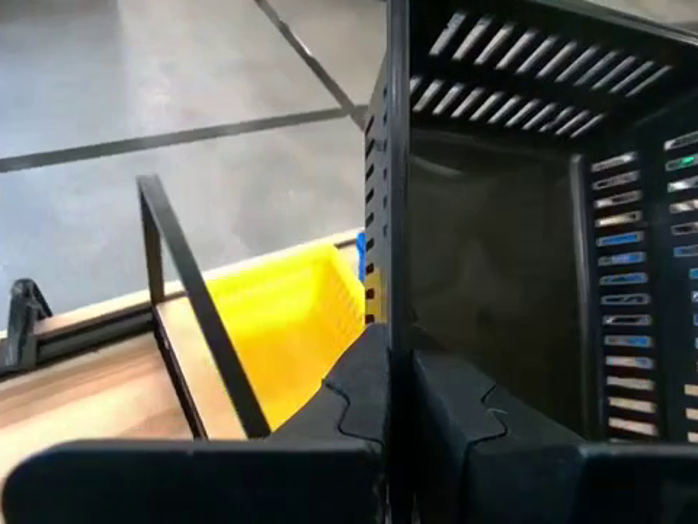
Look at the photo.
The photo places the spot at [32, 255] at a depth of 1501 mm.
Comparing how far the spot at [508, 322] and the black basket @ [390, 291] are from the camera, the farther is the spot at [508, 322].
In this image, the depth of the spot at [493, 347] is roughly 186 mm.
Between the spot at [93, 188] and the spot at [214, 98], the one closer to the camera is the spot at [93, 188].
